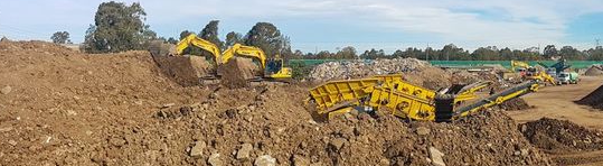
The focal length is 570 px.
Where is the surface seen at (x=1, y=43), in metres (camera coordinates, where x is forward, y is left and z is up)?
(11.06, 5.14, 0.70)

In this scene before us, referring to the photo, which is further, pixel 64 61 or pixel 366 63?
pixel 366 63

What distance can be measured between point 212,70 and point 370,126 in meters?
15.4

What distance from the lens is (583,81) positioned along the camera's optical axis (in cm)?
4453

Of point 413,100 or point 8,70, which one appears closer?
point 8,70

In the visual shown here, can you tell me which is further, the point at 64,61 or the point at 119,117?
the point at 64,61

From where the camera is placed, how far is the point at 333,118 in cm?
1014

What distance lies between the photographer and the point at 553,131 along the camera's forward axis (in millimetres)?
13753

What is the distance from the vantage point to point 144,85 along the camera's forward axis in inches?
440

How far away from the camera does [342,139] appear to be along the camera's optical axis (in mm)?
8846

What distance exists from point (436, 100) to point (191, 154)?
669 centimetres

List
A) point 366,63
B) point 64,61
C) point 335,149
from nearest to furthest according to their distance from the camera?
point 335,149 → point 64,61 → point 366,63

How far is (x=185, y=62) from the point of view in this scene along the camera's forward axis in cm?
1760

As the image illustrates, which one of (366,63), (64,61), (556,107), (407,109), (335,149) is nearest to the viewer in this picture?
(335,149)

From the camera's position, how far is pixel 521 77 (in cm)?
3996

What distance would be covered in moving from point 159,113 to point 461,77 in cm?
3379

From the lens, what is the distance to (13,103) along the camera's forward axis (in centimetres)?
863

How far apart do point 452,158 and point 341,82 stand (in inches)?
154

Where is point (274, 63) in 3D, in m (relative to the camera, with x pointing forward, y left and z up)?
(28.00, 1.19, 0.94)

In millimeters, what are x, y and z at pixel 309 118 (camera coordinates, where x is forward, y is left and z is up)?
(10206, -165, -621)

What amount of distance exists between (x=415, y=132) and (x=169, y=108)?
4.10 meters

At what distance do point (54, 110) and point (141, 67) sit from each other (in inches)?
150

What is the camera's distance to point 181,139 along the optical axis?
8364 millimetres
